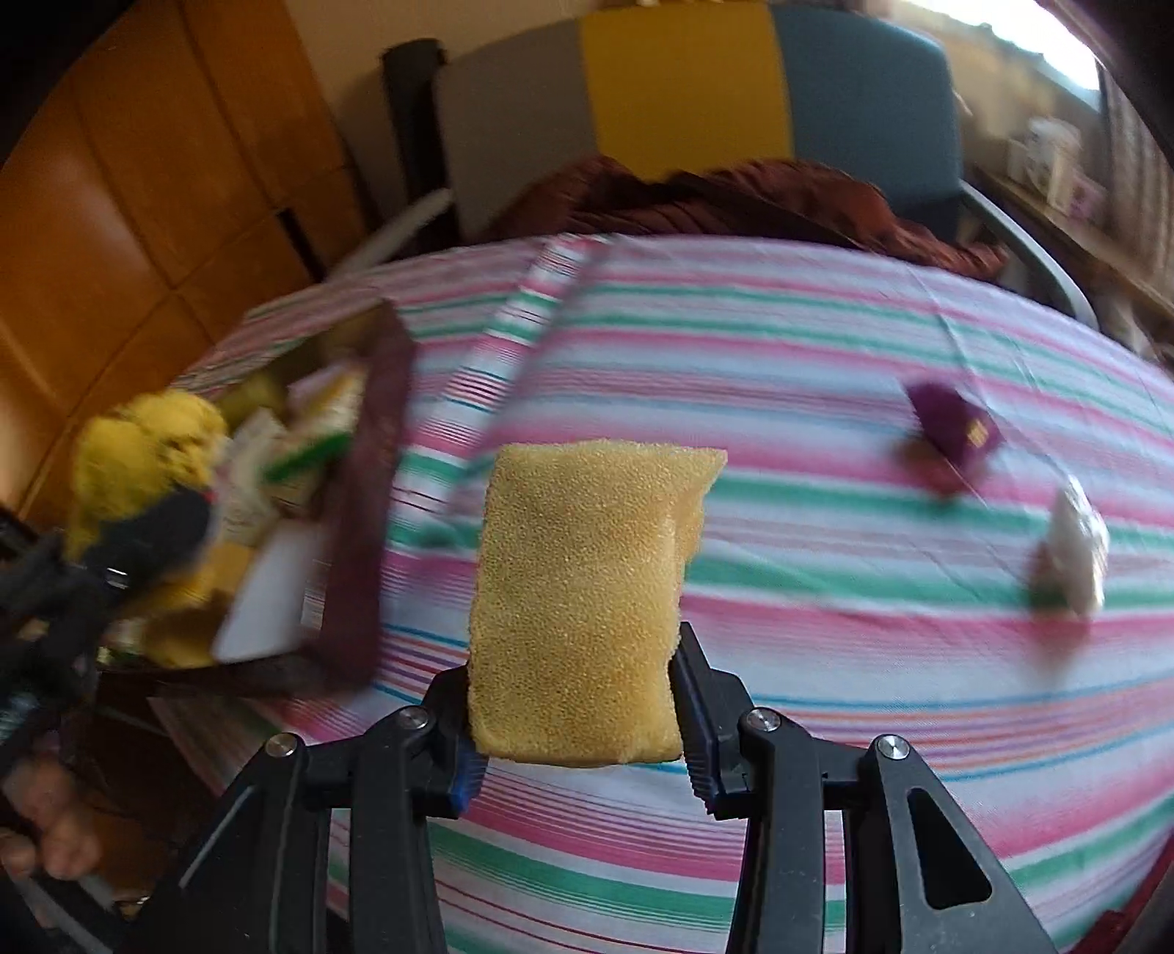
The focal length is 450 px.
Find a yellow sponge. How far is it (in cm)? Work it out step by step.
Position in the image: (587, 595)
Opposite edges: (474, 587), (679, 613)
Apparent span = √((679 - 474)² + (613 - 587)²) = 207 px
True span ≈ 4.1 cm
Depth = focal length × true span / apparent span = 450 × 4.1 / 207 = 8.9 cm
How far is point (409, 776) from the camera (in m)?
0.06
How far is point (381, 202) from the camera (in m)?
1.12
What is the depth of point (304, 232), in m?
0.91
